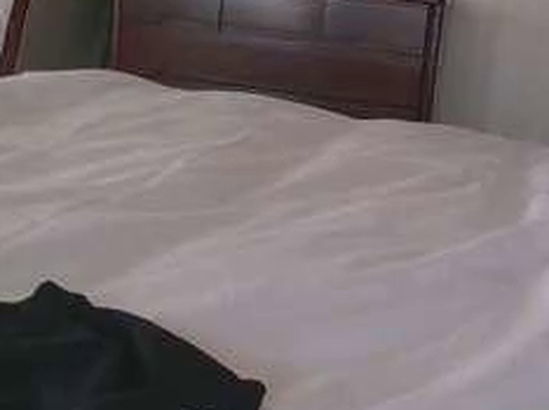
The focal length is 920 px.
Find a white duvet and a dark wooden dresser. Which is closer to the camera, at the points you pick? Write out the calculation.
White duvet: at (470, 315), depth ≈ 65.8 cm
Dark wooden dresser: at (346, 45), depth ≈ 313.1 cm
Depths: 65.8 < 313.1
Closer: white duvet
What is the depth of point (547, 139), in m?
3.61
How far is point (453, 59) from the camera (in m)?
3.60
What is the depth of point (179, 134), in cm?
115.5
